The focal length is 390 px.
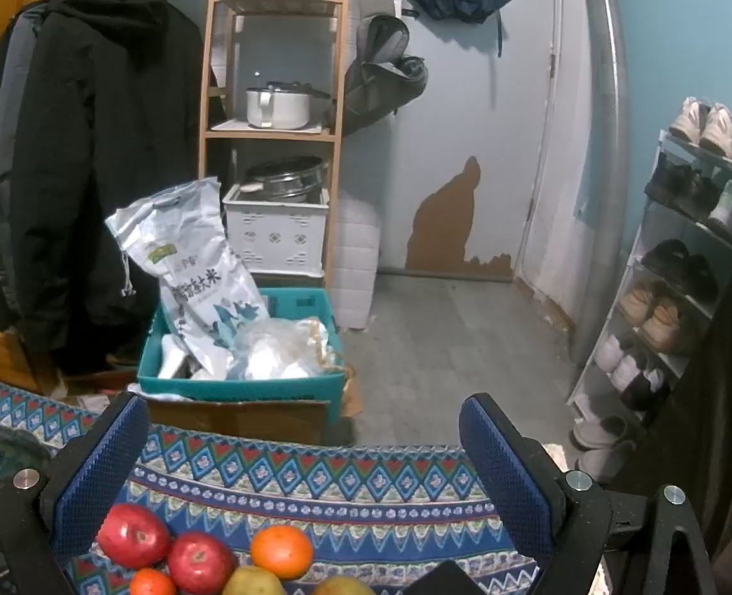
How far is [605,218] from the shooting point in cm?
119.4

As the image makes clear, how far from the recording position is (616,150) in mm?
1103

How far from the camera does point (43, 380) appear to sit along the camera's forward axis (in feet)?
2.61

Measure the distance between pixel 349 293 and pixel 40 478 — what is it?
1245 mm

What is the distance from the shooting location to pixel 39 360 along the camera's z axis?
77.7 cm

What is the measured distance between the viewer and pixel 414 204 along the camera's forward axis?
1658 mm

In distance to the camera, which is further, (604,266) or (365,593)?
(604,266)

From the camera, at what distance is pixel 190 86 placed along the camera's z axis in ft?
2.49

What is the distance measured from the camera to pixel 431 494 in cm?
43.5

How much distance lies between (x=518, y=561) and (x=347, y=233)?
1.00 meters

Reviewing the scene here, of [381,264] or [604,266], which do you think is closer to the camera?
[604,266]

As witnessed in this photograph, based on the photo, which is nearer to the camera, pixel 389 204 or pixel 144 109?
pixel 144 109

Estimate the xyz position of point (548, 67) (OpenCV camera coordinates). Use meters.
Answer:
(0.852, -0.993, 1.392)

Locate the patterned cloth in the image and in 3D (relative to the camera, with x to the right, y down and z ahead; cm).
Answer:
(323, 482), at (-4.5, 21.9, 42.6)

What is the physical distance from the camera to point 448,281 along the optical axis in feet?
5.94

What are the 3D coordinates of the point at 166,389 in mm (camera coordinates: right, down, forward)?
(-316, 152, 560)

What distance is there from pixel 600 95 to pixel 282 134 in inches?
47.15
